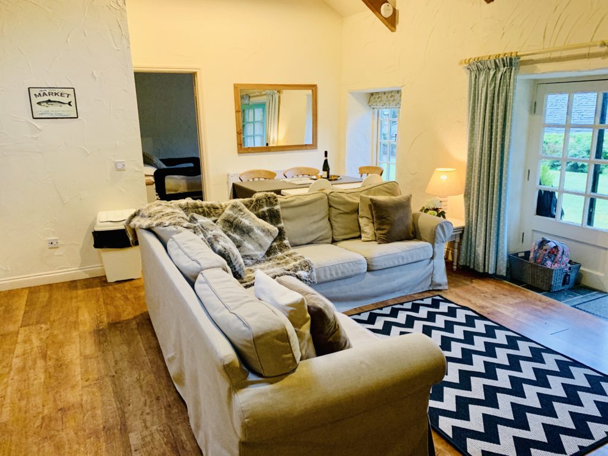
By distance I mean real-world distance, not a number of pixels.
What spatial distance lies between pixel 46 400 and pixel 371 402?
75.8 inches

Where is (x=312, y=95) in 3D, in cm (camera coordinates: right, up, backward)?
(11, 190, -629)

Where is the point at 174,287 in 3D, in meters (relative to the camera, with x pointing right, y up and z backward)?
(-0.62, -0.29, -2.11)

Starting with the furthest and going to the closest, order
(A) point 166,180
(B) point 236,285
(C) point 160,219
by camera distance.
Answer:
(A) point 166,180 > (C) point 160,219 > (B) point 236,285

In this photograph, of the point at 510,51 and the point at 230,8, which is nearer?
the point at 510,51

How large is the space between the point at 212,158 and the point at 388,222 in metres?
2.97

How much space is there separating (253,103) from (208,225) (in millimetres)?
3347

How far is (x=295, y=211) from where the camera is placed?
11.9 ft

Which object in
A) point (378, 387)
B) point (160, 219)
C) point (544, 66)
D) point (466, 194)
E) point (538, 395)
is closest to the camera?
point (378, 387)

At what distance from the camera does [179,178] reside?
22.6 feet

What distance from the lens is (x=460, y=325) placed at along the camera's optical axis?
322cm

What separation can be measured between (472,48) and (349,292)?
2.70 m

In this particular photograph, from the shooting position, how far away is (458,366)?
2695mm

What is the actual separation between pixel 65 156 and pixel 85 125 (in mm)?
336

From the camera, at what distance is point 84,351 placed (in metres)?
2.96

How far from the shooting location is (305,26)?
6.01 meters

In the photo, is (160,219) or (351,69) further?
(351,69)

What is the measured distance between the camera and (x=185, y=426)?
2.23 m

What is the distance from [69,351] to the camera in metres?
2.97

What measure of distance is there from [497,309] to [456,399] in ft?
4.50

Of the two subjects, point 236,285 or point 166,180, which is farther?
point 166,180

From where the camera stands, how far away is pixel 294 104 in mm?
6234

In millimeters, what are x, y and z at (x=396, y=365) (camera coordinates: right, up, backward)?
(345, -510, -1630)
